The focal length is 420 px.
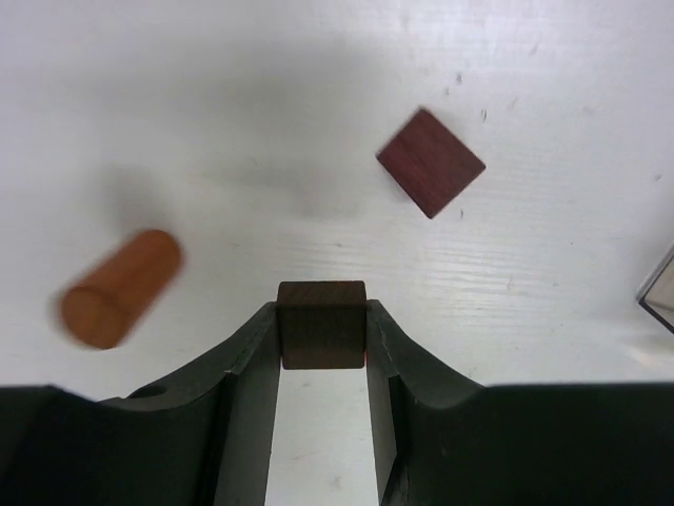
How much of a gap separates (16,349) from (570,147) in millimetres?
303

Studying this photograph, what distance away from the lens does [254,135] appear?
0.178 meters

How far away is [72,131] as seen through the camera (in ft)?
0.584

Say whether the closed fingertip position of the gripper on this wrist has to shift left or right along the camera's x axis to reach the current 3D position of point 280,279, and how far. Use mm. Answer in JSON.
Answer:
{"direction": "left", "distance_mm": 24}

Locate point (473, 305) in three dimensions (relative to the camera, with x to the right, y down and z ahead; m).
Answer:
(0.069, 0.025, 0.213)

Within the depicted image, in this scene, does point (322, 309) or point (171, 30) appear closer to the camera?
point (322, 309)

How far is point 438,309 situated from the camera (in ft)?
0.703

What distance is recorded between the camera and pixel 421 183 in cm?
16.6

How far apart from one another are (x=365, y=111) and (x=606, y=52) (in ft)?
0.314

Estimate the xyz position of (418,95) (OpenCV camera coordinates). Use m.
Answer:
(0.032, -0.065, 0.169)

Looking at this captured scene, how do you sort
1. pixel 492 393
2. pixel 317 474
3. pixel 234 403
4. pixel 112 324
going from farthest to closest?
1. pixel 317 474
2. pixel 112 324
3. pixel 234 403
4. pixel 492 393

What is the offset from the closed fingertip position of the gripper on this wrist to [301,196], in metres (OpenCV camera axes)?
(-0.012, -0.046, 0.040)

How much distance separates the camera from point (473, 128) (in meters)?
0.174

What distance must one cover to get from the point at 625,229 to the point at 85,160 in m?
0.248

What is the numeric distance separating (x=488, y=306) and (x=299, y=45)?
5.92 inches

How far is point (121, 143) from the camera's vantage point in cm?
18.0

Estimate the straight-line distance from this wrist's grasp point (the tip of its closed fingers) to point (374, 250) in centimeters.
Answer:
6.0

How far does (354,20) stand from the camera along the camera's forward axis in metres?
0.158

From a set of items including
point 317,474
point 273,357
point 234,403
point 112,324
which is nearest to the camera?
point 234,403

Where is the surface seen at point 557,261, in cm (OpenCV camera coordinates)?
(10.6, 0.3, 20.1)

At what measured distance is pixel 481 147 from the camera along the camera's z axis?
6.99 inches

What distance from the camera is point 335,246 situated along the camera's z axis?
0.200 metres

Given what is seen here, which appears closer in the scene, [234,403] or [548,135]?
[234,403]

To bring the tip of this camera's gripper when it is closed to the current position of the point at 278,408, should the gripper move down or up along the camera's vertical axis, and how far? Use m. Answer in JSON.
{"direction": "down", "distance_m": 0.072}

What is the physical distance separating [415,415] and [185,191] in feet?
0.542

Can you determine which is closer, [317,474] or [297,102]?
[297,102]

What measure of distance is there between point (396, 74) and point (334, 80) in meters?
0.025
